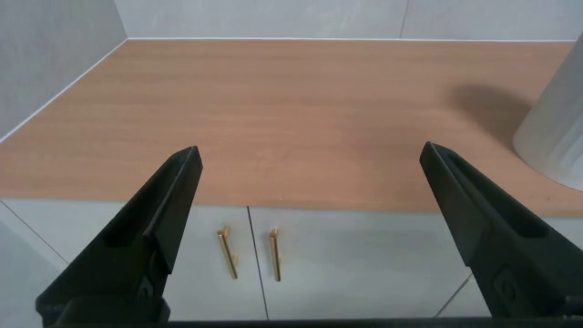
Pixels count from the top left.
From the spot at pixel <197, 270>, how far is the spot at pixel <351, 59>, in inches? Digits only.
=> 24.1
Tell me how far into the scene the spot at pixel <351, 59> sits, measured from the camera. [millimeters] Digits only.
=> 758
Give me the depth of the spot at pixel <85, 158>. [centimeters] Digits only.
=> 47.4
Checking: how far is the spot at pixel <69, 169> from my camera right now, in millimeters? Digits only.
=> 453
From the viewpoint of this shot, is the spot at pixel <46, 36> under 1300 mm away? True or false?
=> True.
